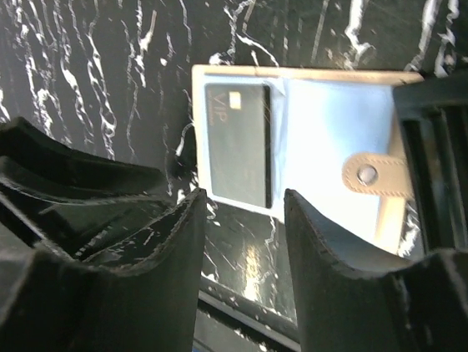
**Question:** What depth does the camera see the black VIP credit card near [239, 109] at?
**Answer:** 21.9 centimeters.

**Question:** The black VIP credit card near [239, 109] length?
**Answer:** 8.3 centimeters.

